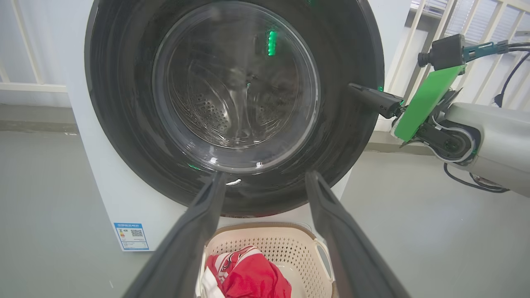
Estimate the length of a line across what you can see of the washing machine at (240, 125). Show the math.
Real span ≈ 56.7 cm
Endpoints: (78, 125), (374, 125)
Span in the image = 374 − 78 = 296 px
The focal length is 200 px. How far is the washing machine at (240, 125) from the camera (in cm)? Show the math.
Distance = focal length × real span / span in the image = 200 × 56.7 / 296 = 38.3 cm
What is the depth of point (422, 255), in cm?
71.9
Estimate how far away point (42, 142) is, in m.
1.070
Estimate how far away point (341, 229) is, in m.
0.068
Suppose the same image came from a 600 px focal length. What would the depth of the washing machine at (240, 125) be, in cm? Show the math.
Distance = focal length × real span / span in the image = 600 × 56.7 / 296 = 114.9 cm
